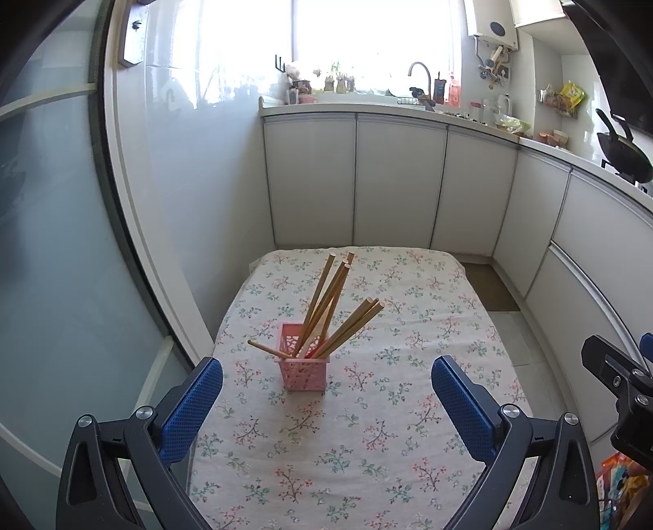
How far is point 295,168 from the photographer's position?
3.381ft

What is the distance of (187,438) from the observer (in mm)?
69

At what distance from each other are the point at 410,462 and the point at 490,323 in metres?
0.39

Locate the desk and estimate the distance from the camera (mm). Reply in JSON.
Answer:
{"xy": [429, 408], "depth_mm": 366}

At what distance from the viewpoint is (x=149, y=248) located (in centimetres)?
26.3

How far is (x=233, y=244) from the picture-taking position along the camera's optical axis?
2.627ft

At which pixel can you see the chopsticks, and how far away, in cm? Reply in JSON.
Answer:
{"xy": [327, 298], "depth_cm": 32.5}

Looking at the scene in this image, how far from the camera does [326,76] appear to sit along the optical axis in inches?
46.03

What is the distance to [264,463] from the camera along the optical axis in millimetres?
295

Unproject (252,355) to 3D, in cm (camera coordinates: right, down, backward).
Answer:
(-14.4, 13.3, -45.2)

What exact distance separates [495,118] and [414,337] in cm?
147.7

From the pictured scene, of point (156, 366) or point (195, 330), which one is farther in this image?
point (195, 330)

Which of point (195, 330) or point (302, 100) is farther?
point (302, 100)

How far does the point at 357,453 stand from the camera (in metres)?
0.31

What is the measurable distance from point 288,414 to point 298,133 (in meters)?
1.03

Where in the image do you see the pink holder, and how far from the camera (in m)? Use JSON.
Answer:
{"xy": [304, 363], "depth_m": 0.345}

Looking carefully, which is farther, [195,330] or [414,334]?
[414,334]

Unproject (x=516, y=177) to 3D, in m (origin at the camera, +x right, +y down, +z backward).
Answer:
(0.925, -0.532, -0.892)

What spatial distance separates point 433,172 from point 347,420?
3.449ft

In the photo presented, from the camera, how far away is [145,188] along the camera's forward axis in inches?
9.36
